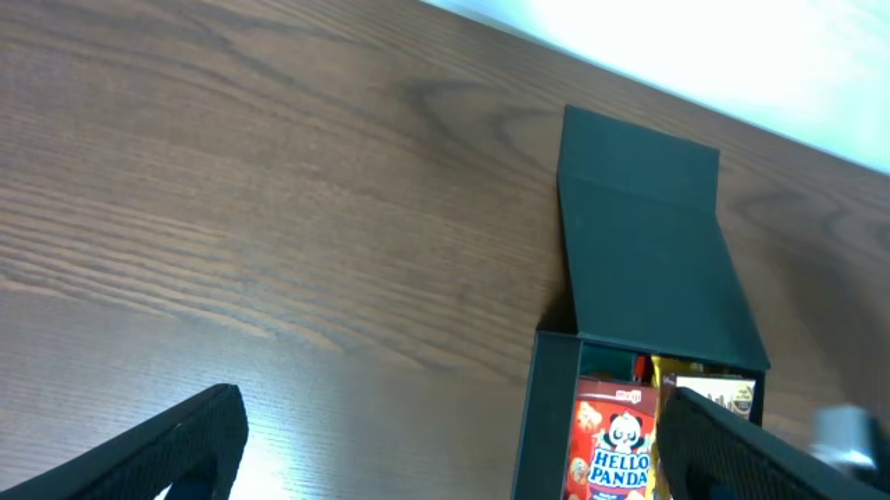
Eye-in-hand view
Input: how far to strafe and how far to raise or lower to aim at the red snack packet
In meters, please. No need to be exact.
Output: 0.13 right / 0.21 down
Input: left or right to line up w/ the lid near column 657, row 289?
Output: right
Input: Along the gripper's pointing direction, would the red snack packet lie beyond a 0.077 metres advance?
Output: Yes
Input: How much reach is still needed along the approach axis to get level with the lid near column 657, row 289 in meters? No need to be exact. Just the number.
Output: 0.29
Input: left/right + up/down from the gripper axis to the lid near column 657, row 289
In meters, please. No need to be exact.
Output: 0.20 right / 0.15 down
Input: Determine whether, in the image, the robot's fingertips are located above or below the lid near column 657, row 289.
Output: Below
